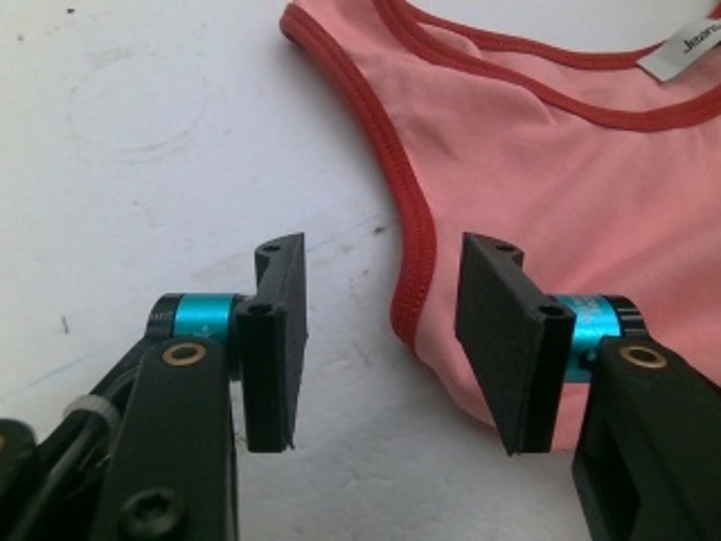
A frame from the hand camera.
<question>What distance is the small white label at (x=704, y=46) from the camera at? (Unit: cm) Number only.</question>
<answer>20.3</answer>
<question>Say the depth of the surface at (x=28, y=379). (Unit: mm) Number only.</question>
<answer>124</answer>
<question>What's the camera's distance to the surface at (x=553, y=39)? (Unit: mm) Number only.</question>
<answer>207</answer>
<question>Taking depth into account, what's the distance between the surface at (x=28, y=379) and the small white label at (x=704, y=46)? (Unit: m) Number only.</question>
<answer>0.268</answer>
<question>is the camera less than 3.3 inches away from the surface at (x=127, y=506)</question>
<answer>Yes</answer>
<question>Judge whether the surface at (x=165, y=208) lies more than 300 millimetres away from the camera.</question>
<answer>No</answer>
